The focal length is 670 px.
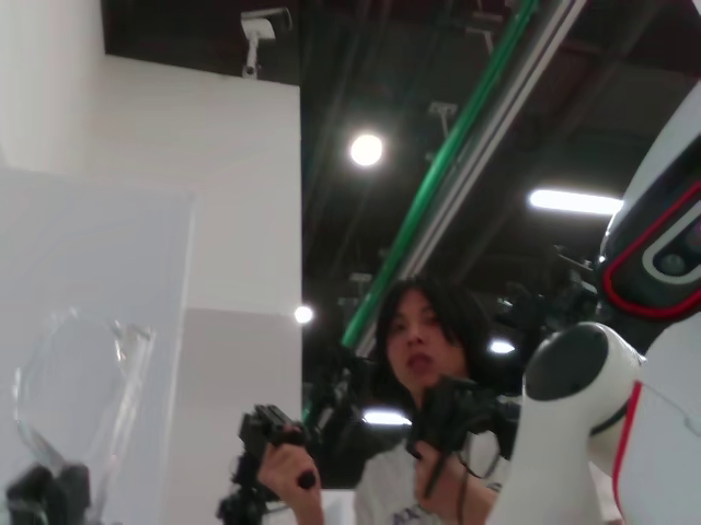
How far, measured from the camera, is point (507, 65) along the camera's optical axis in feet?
10.632

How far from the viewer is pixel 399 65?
3.696 meters

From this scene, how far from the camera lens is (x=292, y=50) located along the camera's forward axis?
2.643 m

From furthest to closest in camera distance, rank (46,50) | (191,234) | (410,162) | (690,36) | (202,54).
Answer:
(410,162) > (690,36) > (202,54) > (46,50) > (191,234)

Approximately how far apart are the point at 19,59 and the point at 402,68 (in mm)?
2560

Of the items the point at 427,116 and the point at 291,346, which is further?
the point at 427,116

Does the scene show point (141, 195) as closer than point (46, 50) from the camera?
Yes

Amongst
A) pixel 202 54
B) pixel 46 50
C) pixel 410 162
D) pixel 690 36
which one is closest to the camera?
pixel 46 50

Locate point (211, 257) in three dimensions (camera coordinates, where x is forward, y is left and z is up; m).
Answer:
(2.142, 0.422, 0.027)

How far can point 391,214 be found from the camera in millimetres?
4767

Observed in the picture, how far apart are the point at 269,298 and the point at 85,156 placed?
0.766 meters

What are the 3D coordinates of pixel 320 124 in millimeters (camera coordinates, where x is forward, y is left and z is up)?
(4046, 139, 863)

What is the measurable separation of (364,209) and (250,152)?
2340mm

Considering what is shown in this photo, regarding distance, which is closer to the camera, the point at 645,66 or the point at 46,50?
the point at 46,50

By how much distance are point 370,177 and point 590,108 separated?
1.400m

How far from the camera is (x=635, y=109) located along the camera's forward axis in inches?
153.75

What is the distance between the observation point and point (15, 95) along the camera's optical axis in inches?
58.15

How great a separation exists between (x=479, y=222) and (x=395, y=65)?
1495mm

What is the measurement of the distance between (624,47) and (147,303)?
11.071 ft

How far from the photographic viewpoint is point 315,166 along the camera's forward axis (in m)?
4.355

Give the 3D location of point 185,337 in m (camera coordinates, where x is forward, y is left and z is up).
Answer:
(1.977, 0.466, -0.211)

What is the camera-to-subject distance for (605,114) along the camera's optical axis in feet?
12.889

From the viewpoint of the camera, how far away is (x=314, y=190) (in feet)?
14.940
